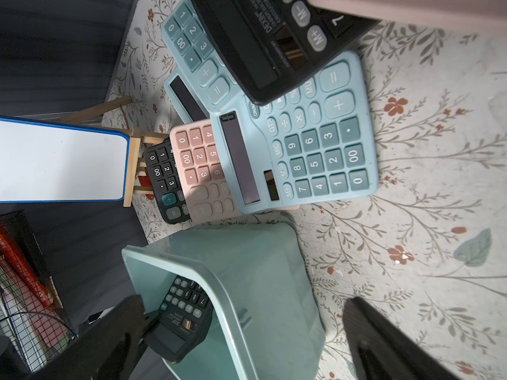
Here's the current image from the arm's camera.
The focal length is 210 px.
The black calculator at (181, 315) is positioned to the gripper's left.
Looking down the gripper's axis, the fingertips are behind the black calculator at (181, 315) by 0.153 meters.
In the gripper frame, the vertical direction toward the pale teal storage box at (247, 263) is down.
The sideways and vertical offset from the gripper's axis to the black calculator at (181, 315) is 0.103 meters left and 0.233 meters down.
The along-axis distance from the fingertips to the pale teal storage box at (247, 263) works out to 0.088 meters.
